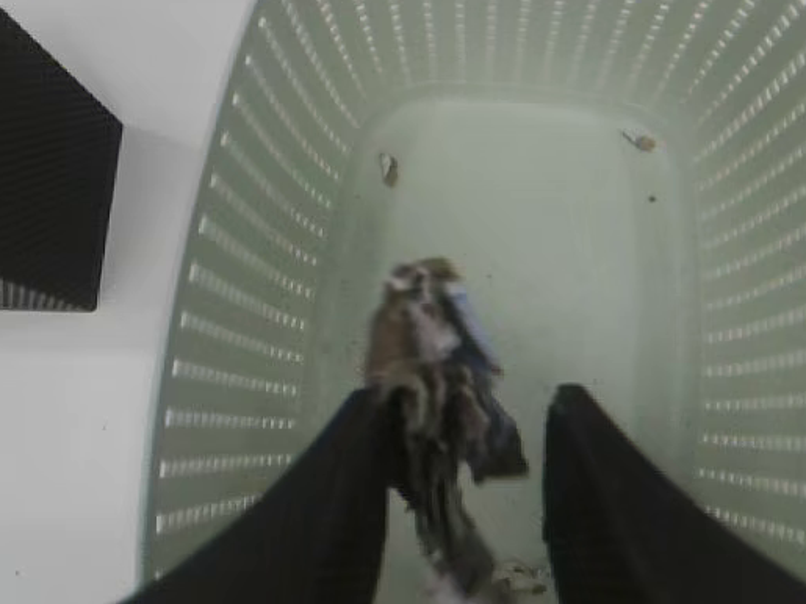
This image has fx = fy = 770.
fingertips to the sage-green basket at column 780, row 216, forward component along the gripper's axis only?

99 millimetres

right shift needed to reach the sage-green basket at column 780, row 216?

yes

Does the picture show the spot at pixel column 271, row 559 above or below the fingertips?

below

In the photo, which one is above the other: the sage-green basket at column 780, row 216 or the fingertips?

the sage-green basket at column 780, row 216

